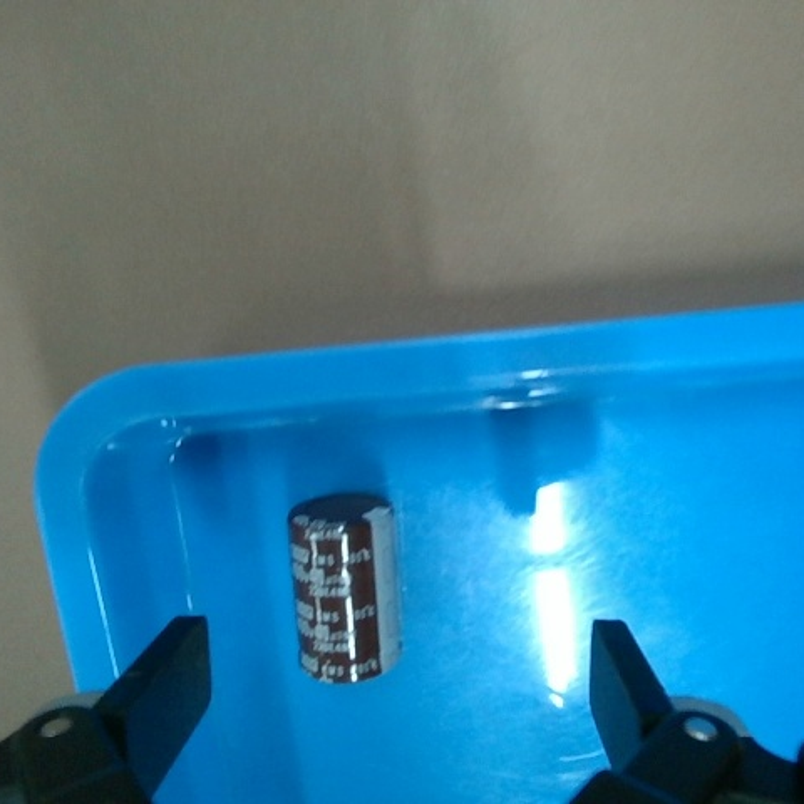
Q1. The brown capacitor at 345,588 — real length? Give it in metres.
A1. 0.052

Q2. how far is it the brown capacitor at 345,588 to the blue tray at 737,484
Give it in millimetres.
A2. 121

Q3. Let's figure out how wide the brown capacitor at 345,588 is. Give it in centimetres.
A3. 2.8

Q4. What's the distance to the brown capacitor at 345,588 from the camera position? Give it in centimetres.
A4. 17.2

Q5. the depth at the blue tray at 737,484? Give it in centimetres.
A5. 19.7

